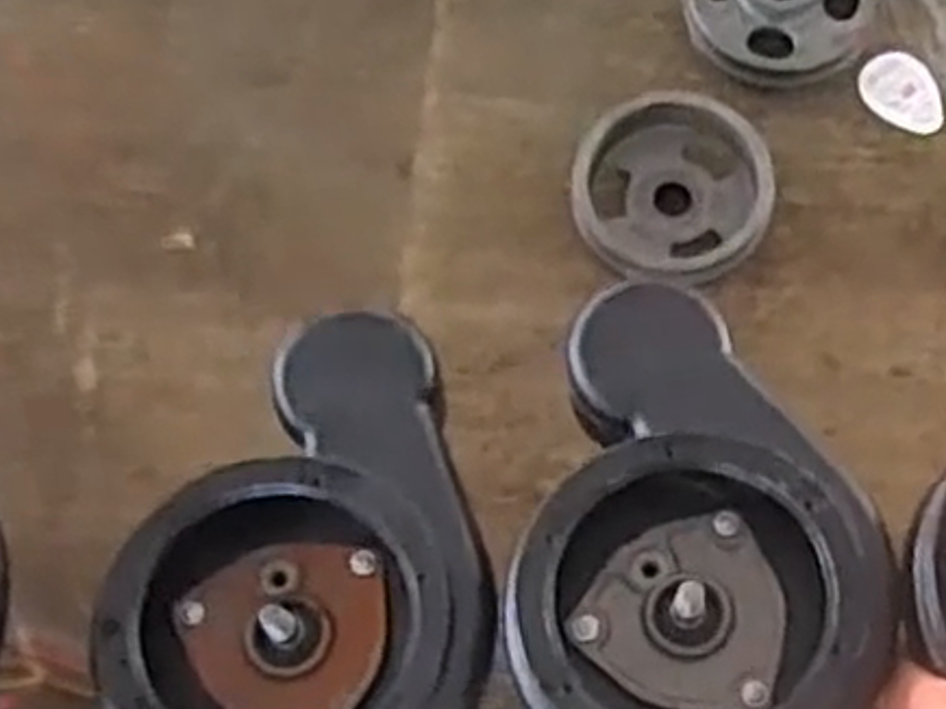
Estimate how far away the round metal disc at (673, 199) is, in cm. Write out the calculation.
Edge pixels: (568, 187), (777, 187)
Actual size ~ 9.5 cm
Apparent size = 777 - 568 = 209 px
Focal length ~ 1450 px
Depth = focal length * actual size / apparent size = 1450 * 9.5 / 209 = 65.9 cm
